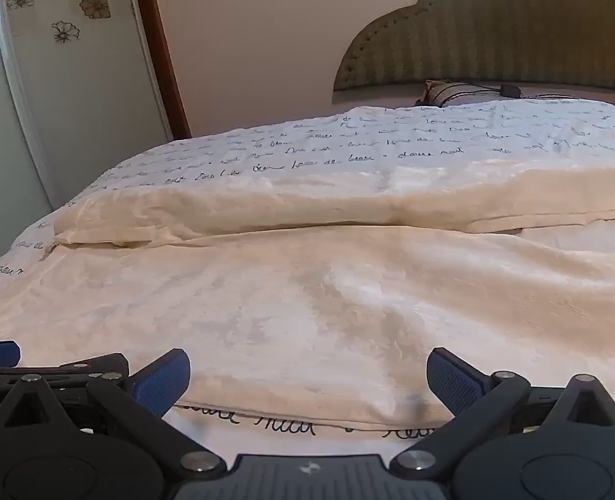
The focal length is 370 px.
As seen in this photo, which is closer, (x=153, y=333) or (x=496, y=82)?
(x=153, y=333)

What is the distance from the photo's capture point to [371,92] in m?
1.477

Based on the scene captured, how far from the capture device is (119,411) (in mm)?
66

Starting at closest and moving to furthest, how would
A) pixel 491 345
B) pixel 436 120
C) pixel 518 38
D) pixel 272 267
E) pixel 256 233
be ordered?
pixel 491 345 → pixel 272 267 → pixel 256 233 → pixel 436 120 → pixel 518 38

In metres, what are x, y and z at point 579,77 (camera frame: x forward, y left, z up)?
(1.156, -1.186, 0.782)

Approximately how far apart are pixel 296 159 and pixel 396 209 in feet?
0.910

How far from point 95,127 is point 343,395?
1.400 meters

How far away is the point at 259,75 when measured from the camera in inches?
60.52

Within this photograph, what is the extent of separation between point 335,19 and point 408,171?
126.7 cm

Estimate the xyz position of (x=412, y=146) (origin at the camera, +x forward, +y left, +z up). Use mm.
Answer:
(522, -157, 156)

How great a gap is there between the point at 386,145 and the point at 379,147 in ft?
0.048

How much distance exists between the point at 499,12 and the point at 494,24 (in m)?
0.065

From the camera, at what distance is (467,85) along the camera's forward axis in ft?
4.001

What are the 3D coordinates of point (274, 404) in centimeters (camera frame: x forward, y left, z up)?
(19.1, 1.8, -8.5)

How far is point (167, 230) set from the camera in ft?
1.317

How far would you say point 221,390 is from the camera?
0.662 ft

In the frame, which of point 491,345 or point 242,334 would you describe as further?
point 242,334

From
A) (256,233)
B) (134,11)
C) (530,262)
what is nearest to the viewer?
(530,262)

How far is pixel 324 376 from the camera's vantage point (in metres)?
0.202

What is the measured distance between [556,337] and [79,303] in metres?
0.414

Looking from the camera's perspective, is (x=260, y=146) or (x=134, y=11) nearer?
(x=260, y=146)

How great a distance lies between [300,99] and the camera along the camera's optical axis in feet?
5.132

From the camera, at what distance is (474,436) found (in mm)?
60
